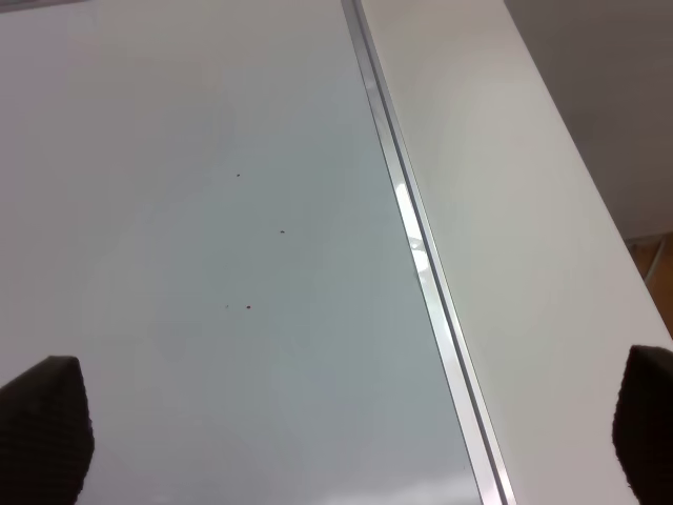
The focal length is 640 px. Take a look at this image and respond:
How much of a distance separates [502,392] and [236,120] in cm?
30.1

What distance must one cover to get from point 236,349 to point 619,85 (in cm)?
72.9

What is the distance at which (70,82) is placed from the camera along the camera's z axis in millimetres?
555

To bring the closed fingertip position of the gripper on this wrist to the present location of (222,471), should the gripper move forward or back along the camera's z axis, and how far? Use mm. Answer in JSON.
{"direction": "forward", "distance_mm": 230}

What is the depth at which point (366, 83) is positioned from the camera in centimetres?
55.2

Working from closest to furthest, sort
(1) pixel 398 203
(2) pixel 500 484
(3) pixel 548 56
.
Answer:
(2) pixel 500 484 → (1) pixel 398 203 → (3) pixel 548 56

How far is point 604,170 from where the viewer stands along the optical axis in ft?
3.473

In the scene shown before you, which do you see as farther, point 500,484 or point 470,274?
point 470,274

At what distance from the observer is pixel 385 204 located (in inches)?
18.49

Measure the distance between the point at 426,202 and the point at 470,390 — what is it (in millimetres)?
150

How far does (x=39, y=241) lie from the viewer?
0.449 metres

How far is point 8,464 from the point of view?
93mm

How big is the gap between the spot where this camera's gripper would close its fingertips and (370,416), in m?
0.259

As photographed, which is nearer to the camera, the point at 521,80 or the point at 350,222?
the point at 350,222

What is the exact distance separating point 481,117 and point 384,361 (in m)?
0.241

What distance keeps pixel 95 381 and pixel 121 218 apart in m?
0.128

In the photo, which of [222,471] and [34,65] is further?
[34,65]

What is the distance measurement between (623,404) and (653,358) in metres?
0.012

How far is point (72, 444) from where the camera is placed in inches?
4.43

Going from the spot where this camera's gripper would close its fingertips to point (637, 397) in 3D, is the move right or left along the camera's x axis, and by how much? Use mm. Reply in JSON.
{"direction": "right", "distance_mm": 51}

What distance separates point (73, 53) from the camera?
581 mm

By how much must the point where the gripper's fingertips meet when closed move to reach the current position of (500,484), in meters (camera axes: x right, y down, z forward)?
(0.084, 0.094, 0.227)

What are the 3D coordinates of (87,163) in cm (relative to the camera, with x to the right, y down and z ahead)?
(-19.3, -6.9, 49.6)

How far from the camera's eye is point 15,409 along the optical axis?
0.312 ft

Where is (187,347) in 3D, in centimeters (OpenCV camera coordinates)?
(-9.4, 5.8, 39.8)

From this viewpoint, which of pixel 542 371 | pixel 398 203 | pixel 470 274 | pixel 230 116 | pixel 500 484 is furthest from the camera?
pixel 230 116

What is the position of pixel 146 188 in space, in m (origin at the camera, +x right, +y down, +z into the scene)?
(-0.143, -0.048, 0.479)
